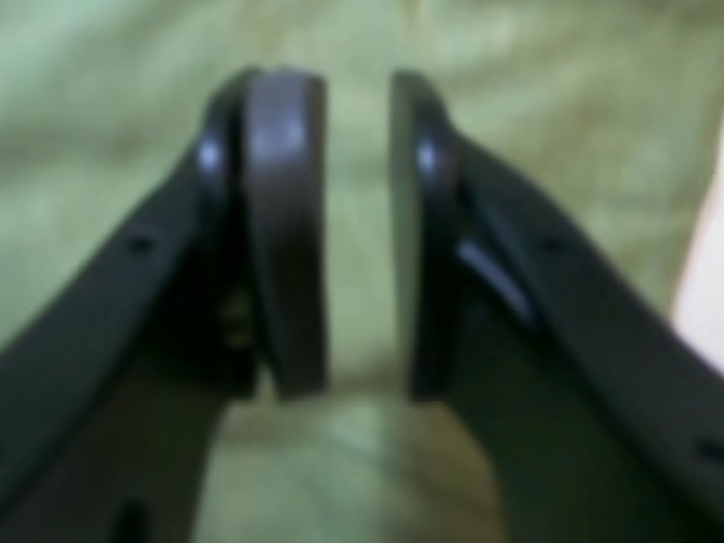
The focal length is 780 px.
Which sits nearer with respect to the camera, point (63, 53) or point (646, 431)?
point (646, 431)

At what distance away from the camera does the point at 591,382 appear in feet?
0.216

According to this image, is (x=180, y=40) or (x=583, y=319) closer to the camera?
(x=583, y=319)

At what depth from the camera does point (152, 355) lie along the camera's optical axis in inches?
2.97

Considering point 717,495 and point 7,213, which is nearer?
point 717,495

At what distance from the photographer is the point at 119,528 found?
72 millimetres

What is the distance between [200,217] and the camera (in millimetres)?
89

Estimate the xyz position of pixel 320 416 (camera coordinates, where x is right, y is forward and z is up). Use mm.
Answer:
(-9, 166, -30)

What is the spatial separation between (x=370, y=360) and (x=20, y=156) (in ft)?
0.276

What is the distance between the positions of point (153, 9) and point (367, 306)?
0.080 meters

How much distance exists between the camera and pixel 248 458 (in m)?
0.163

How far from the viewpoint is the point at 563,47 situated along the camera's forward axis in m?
0.183

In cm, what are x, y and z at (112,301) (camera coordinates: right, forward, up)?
(-2.4, 7.6, -0.3)

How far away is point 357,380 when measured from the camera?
0.548 feet

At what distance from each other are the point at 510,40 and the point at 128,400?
5.52 inches

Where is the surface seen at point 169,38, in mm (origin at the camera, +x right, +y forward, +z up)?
(-43, 166, 51)

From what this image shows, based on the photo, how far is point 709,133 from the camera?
188 mm

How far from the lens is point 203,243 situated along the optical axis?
0.288 feet

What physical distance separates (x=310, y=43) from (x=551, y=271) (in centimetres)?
11.2

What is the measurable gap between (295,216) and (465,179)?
0.071ft

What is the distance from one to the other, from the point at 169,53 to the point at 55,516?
127 millimetres
